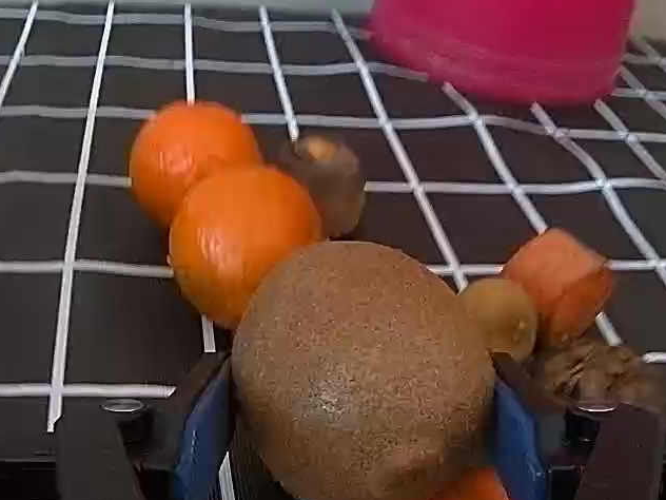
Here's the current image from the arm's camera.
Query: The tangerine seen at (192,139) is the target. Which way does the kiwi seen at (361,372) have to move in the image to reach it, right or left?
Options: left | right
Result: left
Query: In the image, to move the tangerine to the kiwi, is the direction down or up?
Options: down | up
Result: down
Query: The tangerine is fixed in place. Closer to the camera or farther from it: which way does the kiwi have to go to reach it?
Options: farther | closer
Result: farther
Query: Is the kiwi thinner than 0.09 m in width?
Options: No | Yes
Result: Yes
